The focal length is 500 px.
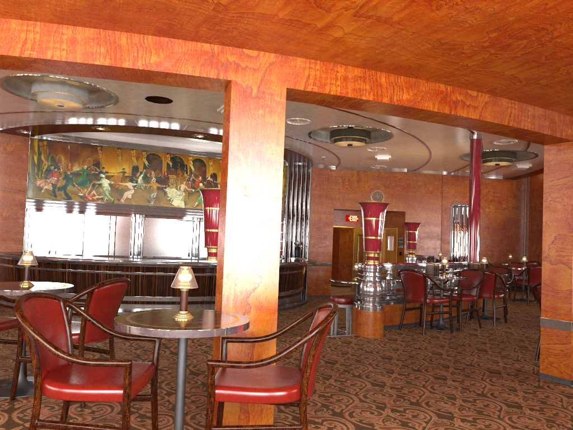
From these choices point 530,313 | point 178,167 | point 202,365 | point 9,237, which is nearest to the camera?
point 202,365

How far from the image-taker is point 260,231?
2972 mm

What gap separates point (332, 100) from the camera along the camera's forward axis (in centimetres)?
328

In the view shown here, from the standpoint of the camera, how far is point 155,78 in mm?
2969

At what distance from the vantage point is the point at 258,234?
2969 millimetres

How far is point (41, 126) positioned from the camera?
31.6ft

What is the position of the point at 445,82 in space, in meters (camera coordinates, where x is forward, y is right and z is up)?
(3.43, 1.10, 0.96)

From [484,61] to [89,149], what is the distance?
33.5 ft

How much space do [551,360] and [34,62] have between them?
14.7ft

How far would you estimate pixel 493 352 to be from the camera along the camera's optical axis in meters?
5.34

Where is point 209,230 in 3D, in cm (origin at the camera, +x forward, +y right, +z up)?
(516, -80, -9)

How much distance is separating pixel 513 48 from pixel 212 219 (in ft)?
10.7

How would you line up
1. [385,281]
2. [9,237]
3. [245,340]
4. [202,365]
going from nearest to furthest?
1. [245,340]
2. [202,365]
3. [385,281]
4. [9,237]

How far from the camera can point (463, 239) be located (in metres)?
14.3

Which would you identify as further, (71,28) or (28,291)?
(28,291)

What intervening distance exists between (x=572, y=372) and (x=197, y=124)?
7186 millimetres

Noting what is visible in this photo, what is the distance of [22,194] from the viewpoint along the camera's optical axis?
10.7 meters

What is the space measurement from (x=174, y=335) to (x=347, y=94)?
1.90 metres

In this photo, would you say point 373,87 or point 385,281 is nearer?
point 373,87

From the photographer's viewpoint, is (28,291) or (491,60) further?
(28,291)

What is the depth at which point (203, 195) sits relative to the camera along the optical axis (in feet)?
17.0

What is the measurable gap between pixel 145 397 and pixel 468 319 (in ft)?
20.6

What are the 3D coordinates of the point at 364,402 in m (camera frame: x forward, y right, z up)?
(3.48, 0.55, -1.27)
